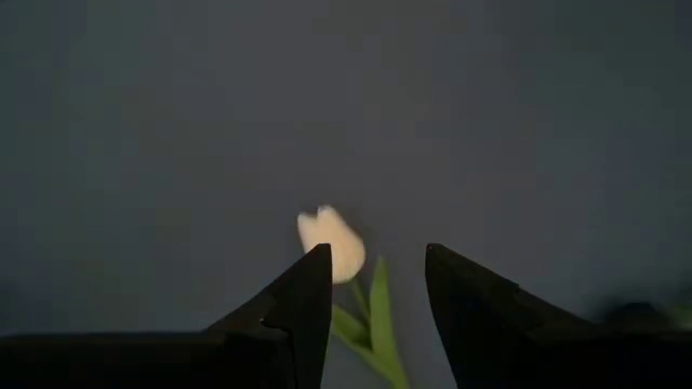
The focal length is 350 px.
1. Let me know the depth of the spot at pixel [343, 109].
1: 11.0 cm
2: 23.6 cm
3: 50.5 cm
4: 107.8 cm
2
2. What's the distance to the spot at pixel [576, 98] from the camera position?
1: 14.3 cm
2: 26.3 cm
2
3. The spot at pixel [517, 86]: less than 20 cm from camera?
1: Yes
2: No
2
4. the depth at the spot at pixel [439, 220]?
1: 47.2 cm
2: 13.0 cm
3: 6.8 cm
4: 24.7 cm
4
5. Which is nearer to us in this shot, the spot at pixel [585, 157] or the spot at pixel [44, 191]?
1: the spot at pixel [44, 191]
2: the spot at pixel [585, 157]
1
6. I'd like the distance from the camera to the spot at pixel [367, 338].
1: 23.8 cm
2: 12.7 cm
1
